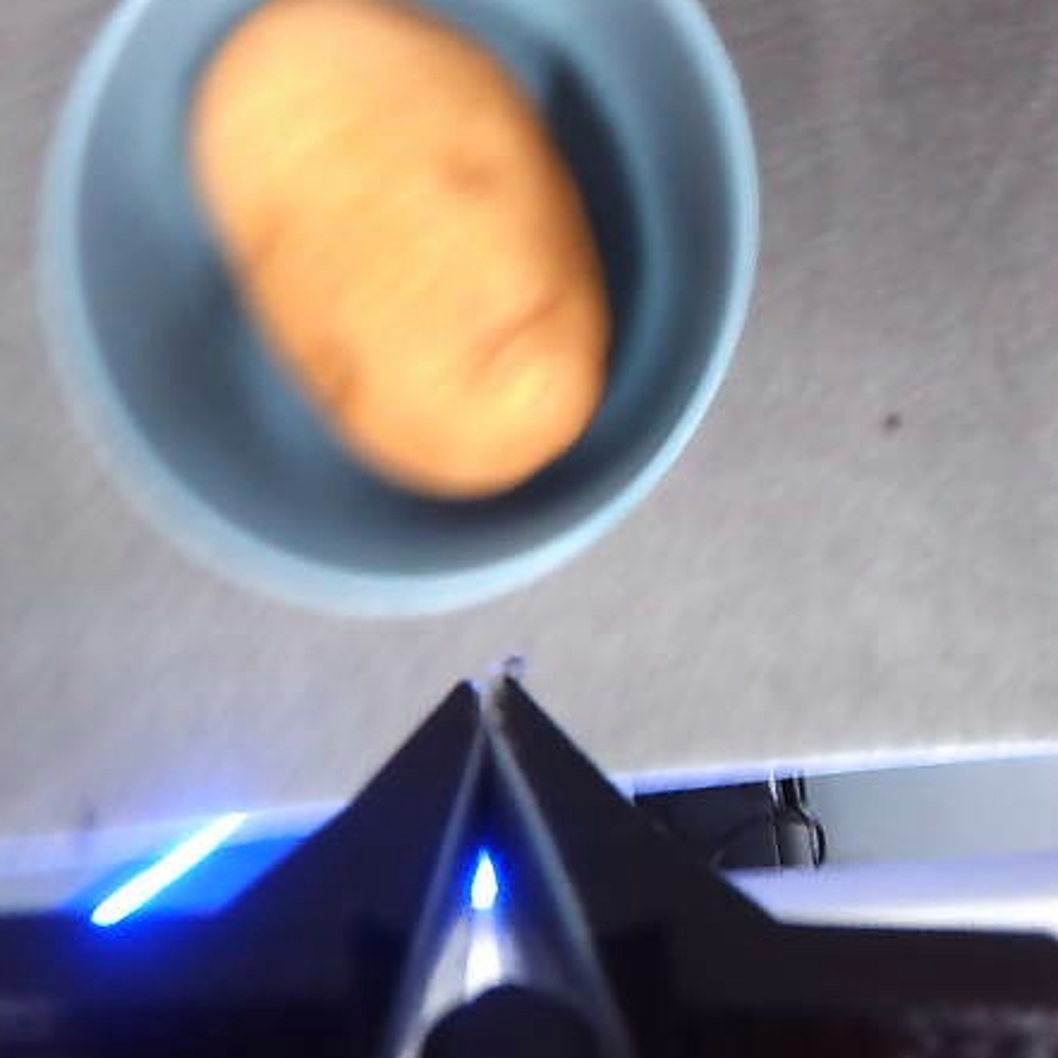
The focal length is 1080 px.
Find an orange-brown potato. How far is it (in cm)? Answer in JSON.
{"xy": [403, 230], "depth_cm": 17.3}
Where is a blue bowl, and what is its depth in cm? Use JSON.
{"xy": [142, 444], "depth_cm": 19.4}
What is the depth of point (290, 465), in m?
0.215
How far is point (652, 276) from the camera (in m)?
0.204
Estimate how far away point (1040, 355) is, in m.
0.219
